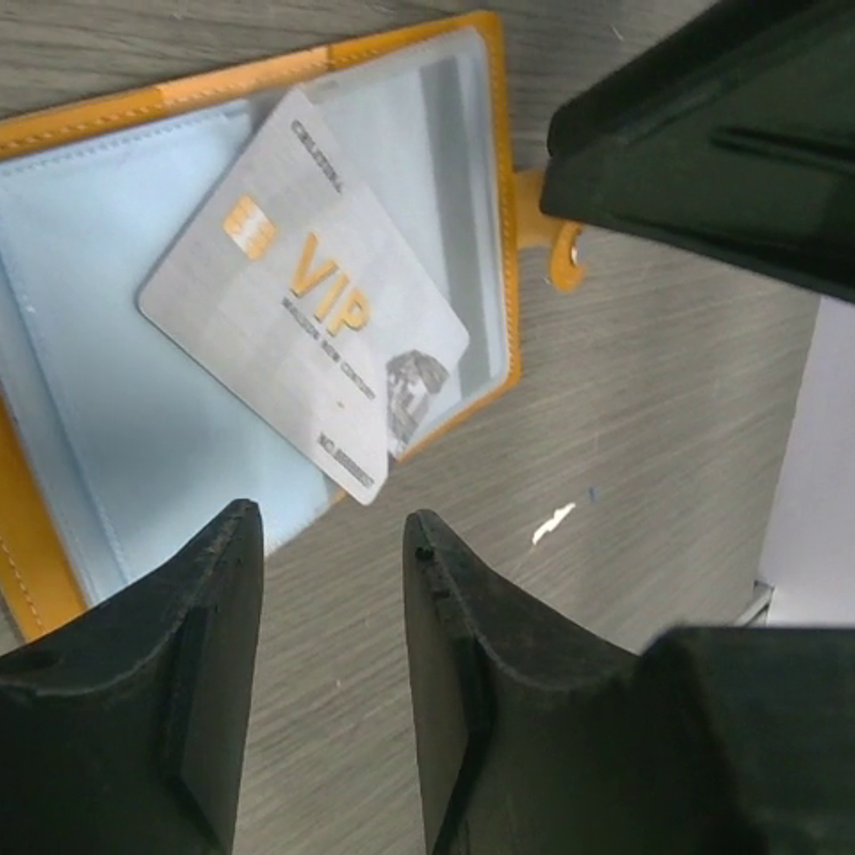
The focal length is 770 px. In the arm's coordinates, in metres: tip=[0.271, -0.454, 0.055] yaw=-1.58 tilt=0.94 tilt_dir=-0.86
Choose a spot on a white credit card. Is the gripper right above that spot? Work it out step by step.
White credit card: pixel (293, 293)
Going straight down, the gripper lands at: (245, 490)
Gap right in the image: about 0.013 m
Gap up in the image: about 0.041 m
Image right, in the arm's axes = (cos(yaw), sin(yaw)) = (cos(-1.58), sin(-1.58)) = (-0.009, -1.000)
Image up, in the arm's axes = (-sin(yaw), cos(yaw)) = (1.000, -0.009)
Move = gap right * image right + gap up * image up = 0.013 * (-0.009, -1.000) + 0.041 * (1.000, -0.009) = (0.041, -0.013) m
New position = tip + move = (0.271, -0.454) + (0.041, -0.013) = (0.312, -0.467) m
Length of the move = sqrt(0.041^2 + (-0.013)^2) = 0.043 m
Lined up (within 0.02 m)? 0.043 >= 0.02, so no
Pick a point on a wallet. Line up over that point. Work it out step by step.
Wallet: pixel (4, 223)
Going straight down, the gripper lands at: (245, 490)
Gap right in the image: about -0.045 m
Gap up in the image: about 0.057 m
Image right, in the arm's axes = (cos(yaw), sin(yaw)) = (cos(-1.58), sin(-1.58)) = (-0.009, -1.000)
Image up, in the arm's axes = (-sin(yaw), cos(yaw)) = (1.000, -0.009)
Move = gap right * image right + gap up * image up = -0.045 * (-0.009, -1.000) + 0.057 * (1.000, -0.009) = (0.057, 0.044) m
New position = tip + move = (0.271, -0.454) + (0.057, 0.044) = (0.328, -0.410) m
Length of the move = sqrt(0.057^2 + 0.044^2) = 0.072 m
Lined up before moving (within 0.02 m)? 0.072 >= 0.02, so no
